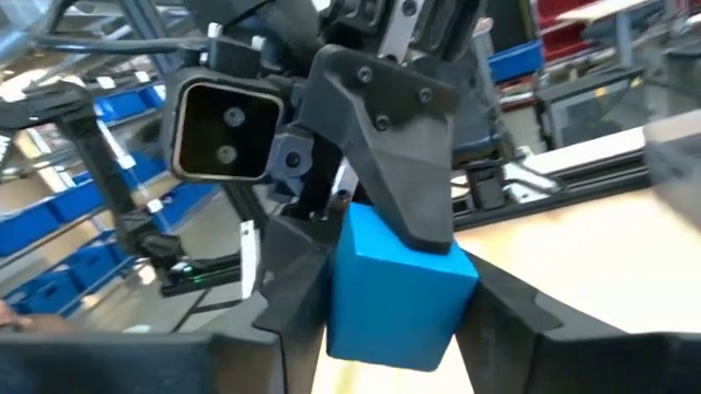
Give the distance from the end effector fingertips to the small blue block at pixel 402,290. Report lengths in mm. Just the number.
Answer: 26
